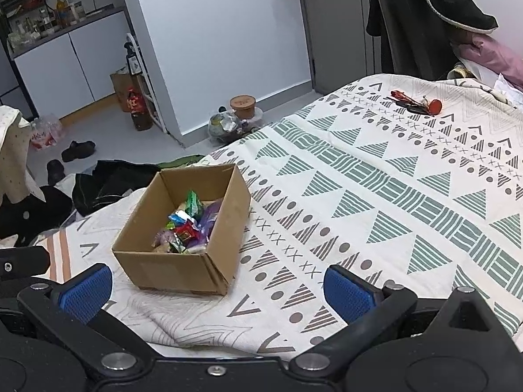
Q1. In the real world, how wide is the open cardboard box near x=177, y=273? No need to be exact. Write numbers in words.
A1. eighteen centimetres

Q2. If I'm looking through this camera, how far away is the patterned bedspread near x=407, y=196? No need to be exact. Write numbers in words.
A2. fifty centimetres

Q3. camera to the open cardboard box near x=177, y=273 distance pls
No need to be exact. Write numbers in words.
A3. forty-four centimetres

